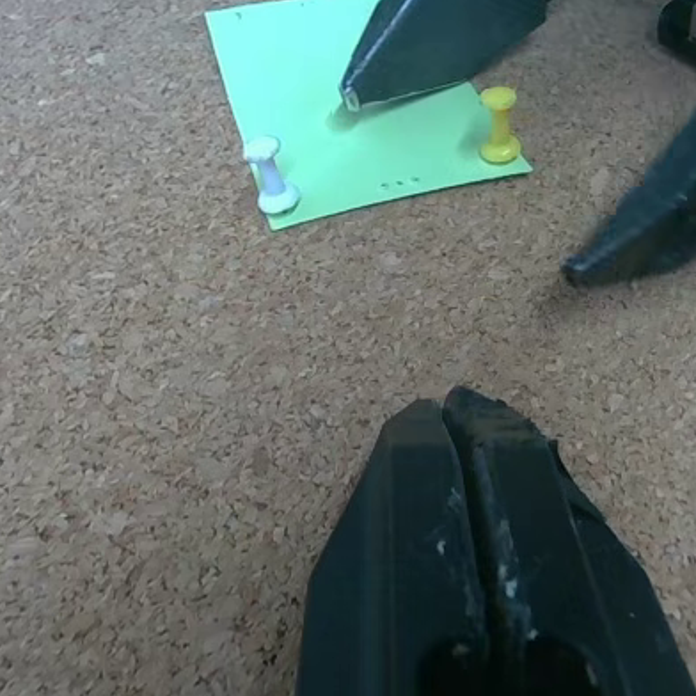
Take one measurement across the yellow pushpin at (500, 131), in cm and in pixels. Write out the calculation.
Physical size ≈ 1.4 cm
Endpoints: (500, 87), (500, 164)
Apparent size = 164 - 87 = 77 px
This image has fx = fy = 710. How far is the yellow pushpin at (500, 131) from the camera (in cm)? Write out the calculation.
Depth = focal length · physical size / apparent size = 710 · 1.4 / 77 = 12.9 cm
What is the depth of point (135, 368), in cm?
11.0
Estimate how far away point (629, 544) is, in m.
0.10
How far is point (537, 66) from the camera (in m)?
0.16
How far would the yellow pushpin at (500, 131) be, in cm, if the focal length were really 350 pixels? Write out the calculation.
Depth = focal length · physical size / apparent size = 350 · 1.4 / 77 = 6.4 cm
